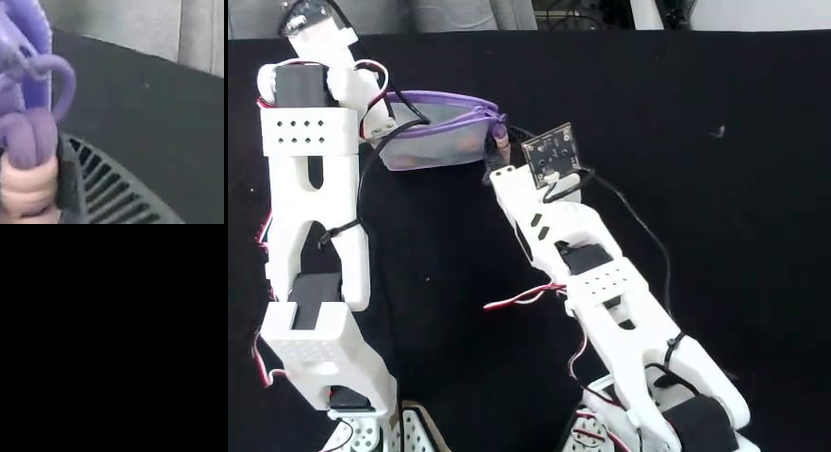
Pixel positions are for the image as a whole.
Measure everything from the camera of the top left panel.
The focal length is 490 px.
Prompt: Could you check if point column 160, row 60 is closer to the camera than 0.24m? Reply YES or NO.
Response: NO

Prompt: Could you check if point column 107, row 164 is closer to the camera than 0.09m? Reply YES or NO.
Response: NO

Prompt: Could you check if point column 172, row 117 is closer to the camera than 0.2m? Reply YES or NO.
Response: NO

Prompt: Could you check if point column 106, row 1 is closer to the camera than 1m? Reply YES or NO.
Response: YES

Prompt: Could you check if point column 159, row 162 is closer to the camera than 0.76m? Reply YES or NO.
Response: YES

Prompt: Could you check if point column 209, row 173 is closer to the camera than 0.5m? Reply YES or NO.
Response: YES

